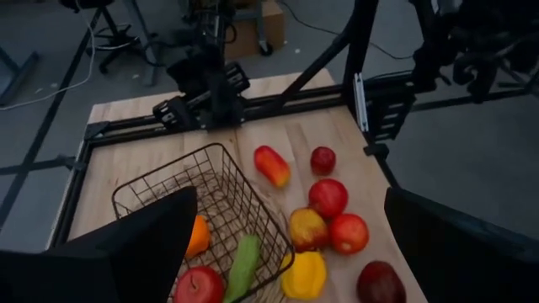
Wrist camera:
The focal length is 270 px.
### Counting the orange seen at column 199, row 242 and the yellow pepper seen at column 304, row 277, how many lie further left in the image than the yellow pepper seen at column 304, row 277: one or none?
one

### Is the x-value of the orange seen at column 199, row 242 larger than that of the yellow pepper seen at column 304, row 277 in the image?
no

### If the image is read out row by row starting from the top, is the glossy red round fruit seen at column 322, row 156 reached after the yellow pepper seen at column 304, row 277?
no

